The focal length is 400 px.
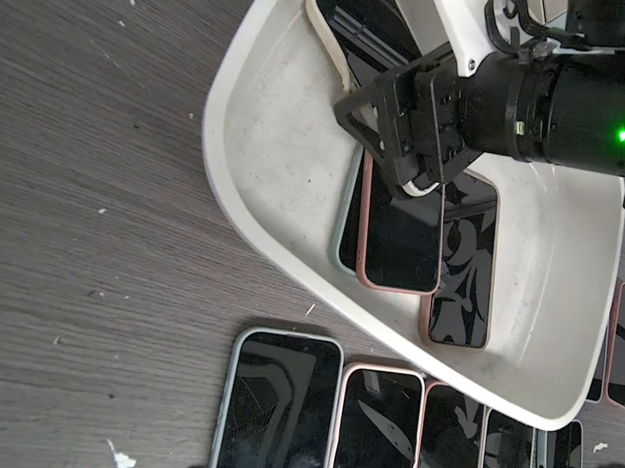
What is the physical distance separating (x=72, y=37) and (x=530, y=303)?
1.333 feet

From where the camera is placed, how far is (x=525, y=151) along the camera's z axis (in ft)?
0.70

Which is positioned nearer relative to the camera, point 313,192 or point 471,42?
point 471,42

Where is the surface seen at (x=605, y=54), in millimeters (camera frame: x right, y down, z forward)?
(143, -83, 177)

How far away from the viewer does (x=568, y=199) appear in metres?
0.39

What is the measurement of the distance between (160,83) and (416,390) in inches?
10.55

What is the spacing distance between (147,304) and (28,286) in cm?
5.2

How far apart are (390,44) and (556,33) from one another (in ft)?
0.47

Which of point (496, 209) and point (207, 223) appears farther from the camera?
point (496, 209)

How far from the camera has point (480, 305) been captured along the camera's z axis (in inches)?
13.38

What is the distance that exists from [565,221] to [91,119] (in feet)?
1.36

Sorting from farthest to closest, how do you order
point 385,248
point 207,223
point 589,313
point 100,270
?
point 589,313 → point 385,248 → point 207,223 → point 100,270

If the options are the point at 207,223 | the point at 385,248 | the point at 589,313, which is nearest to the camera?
the point at 207,223

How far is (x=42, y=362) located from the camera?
225 mm

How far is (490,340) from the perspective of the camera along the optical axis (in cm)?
35.0

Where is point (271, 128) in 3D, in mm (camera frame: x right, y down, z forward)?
(-24, -67, 291)

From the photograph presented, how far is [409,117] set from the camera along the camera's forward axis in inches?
9.56

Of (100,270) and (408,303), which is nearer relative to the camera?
(100,270)

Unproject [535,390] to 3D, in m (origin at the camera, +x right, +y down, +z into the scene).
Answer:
(0.201, 0.132, 0.320)

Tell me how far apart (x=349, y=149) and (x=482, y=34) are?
0.411 ft

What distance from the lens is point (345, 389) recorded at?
0.934 ft

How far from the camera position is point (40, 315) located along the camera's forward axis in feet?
0.75

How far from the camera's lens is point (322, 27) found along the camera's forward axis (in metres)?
0.30
